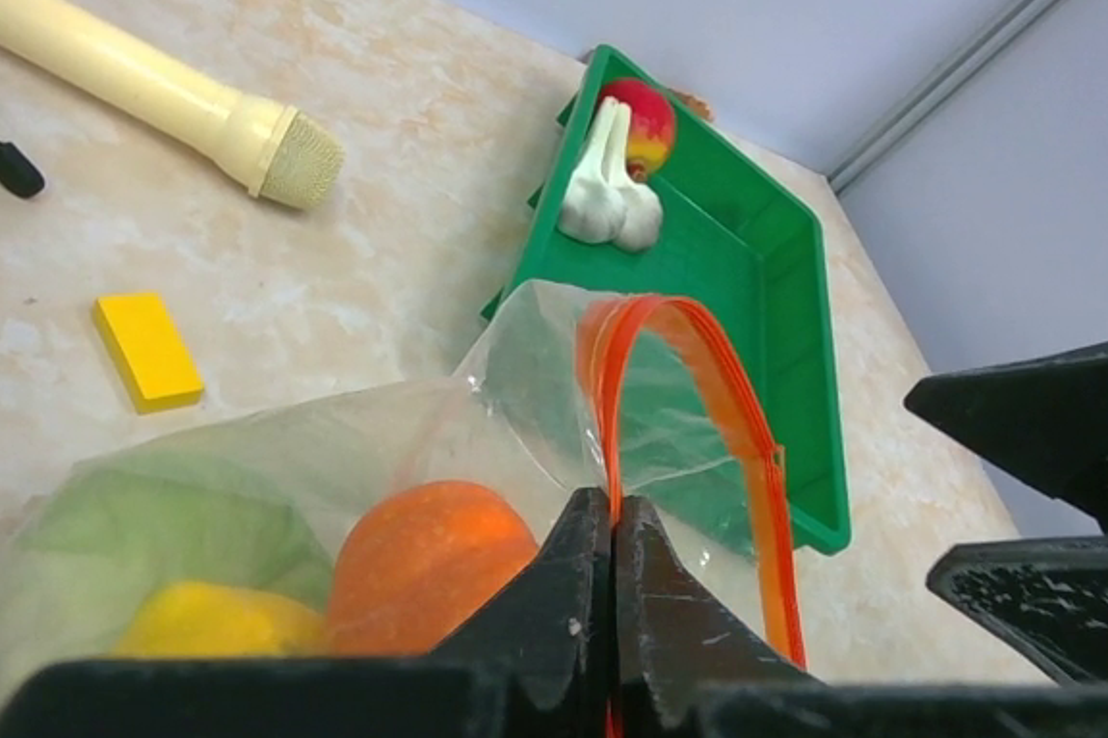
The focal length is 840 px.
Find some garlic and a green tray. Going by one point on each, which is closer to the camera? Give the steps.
Garlic: pixel (640, 230), depth ~ 61.9 cm
Green tray: pixel (737, 255), depth ~ 74.1 cm
Depths: 61.9 < 74.1
Closer: garlic
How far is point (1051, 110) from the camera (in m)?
0.868
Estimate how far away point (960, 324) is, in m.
0.924
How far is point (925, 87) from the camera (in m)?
0.959
